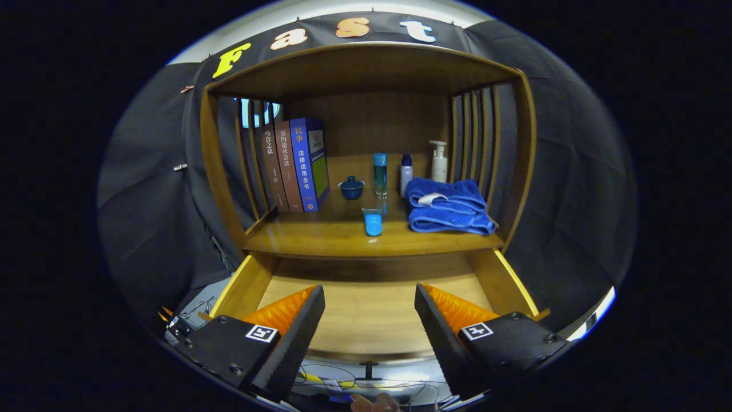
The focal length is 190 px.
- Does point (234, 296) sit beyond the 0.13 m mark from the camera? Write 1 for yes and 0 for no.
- 1
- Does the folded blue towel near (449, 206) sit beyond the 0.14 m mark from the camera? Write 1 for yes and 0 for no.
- 1
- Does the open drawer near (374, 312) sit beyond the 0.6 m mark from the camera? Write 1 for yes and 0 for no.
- 0
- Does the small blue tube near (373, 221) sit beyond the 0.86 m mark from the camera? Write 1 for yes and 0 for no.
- 0
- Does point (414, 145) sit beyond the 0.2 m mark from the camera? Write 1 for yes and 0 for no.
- 1
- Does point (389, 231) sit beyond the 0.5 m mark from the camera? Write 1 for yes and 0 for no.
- 0
